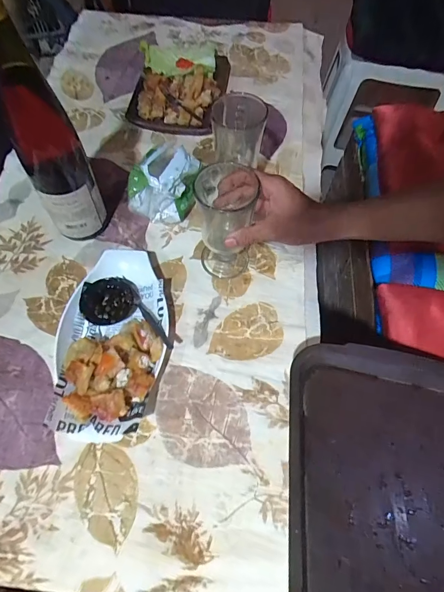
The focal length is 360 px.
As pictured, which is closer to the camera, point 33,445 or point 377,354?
point 33,445

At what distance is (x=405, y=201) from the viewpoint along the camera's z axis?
1.131 feet

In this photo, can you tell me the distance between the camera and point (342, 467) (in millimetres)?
354

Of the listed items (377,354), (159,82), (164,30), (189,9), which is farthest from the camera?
(189,9)

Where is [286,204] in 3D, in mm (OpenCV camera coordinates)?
(70, -101, 397)

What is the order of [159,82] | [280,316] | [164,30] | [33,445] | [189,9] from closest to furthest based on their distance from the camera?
[33,445] → [280,316] → [159,82] → [164,30] → [189,9]

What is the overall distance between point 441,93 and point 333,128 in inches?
12.10

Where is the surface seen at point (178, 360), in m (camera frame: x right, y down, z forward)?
(-0.054, 0.080, 0.449)

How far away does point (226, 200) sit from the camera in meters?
0.455

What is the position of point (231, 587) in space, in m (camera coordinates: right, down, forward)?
(0.010, 0.287, 0.356)

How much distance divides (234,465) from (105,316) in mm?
235

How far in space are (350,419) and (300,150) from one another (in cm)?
45.2

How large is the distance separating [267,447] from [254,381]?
7.5 cm

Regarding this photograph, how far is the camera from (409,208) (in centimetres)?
34.5

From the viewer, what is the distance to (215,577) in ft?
1.159

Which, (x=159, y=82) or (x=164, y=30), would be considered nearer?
(x=159, y=82)

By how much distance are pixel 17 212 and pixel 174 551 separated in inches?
19.44

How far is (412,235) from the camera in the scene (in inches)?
14.51

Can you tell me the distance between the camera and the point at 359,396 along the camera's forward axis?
1.344 ft

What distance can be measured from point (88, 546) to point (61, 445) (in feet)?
0.339

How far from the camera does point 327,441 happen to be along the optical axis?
1.208ft

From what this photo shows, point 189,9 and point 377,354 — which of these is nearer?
point 377,354

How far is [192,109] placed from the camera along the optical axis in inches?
24.67
